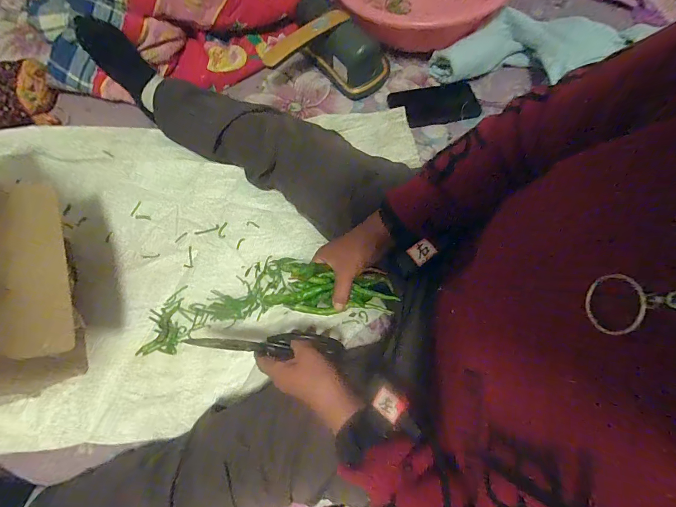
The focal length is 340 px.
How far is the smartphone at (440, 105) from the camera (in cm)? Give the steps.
Opposite edges: (389, 107), (474, 93)
Actual size across the line of sight ≈ 16.3 cm
Apparent size = √((474 − 389)² + (107 − 93)²) = 86 px
Distance from the camera = focal length × actual size / apparent size = 340 × 16.3 / 86 = 64.4 cm
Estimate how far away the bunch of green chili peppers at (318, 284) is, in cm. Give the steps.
Opposite edges: (284, 283), (398, 301)
Actual size across the line of sight ≈ 13.9 cm
Apparent size = √((398 − 284)² + (301 − 283)²) = 115 px
Distance from the camera = focal length × actual size / apparent size = 340 × 13.9 / 115 = 41.1 cm
